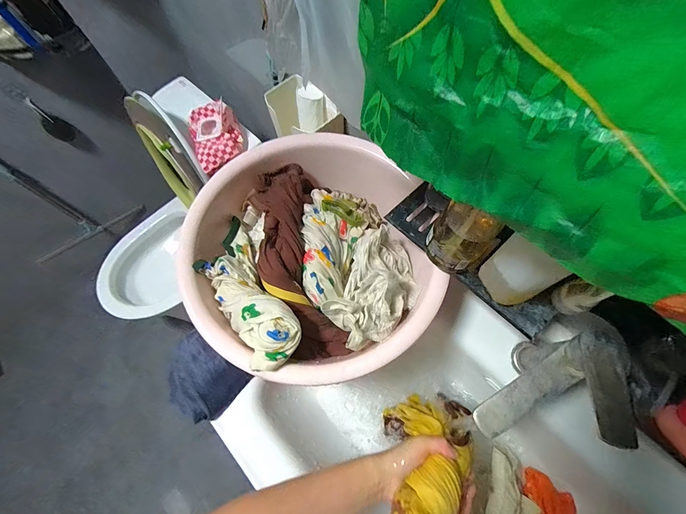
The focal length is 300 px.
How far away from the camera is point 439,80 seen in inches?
7.22

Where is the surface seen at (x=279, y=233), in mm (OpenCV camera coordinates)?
(-94, -35, 445)

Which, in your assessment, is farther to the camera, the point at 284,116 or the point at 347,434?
the point at 284,116

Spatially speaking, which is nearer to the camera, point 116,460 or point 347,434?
point 347,434

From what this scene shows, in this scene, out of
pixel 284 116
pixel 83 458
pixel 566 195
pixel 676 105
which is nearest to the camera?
pixel 676 105

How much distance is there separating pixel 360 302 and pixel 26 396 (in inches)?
60.63

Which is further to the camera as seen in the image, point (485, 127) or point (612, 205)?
point (485, 127)

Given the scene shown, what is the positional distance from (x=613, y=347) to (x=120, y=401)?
1608 millimetres

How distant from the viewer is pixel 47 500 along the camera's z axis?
109.8 cm

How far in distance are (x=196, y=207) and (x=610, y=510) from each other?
780 millimetres

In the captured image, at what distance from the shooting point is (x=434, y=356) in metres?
0.594

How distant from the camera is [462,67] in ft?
0.554

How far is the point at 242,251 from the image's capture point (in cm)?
45.4

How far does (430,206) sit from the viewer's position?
0.455m

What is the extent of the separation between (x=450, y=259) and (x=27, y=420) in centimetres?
168.0

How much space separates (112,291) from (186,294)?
35.63 inches

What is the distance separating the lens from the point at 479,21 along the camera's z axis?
0.148m

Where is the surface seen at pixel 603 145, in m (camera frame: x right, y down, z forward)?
(0.118, -0.051, 0.136)

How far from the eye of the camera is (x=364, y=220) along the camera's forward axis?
0.482 meters

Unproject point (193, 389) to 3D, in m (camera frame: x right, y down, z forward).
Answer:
(-0.241, 0.213, 0.484)

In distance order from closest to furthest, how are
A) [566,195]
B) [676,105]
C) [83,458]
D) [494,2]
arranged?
1. [676,105]
2. [494,2]
3. [566,195]
4. [83,458]

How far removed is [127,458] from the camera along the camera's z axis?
116.5cm

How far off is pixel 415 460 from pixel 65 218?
4.628 feet
